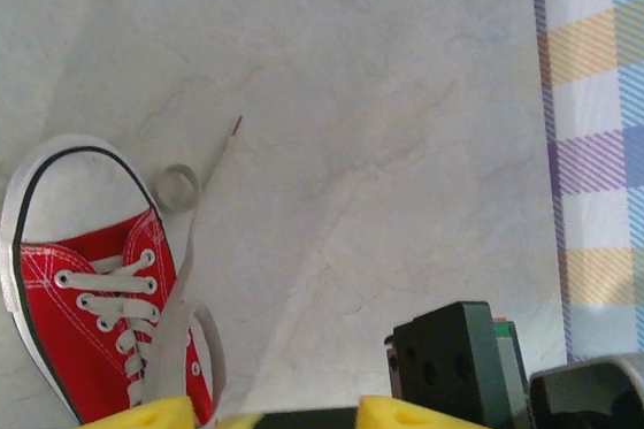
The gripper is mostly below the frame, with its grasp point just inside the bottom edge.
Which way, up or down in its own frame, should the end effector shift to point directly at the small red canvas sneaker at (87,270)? To aim directly at the small red canvas sneaker at (87,270), the end effector must shift, in its own frame, down.
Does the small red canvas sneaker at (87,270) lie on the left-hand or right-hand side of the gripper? The lateral correction needed for the small red canvas sneaker at (87,270) is to the left.
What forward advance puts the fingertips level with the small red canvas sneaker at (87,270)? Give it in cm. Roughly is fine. Moving straight along its axis, the tool tip reaches the level of the small red canvas sneaker at (87,270) after 14 cm.
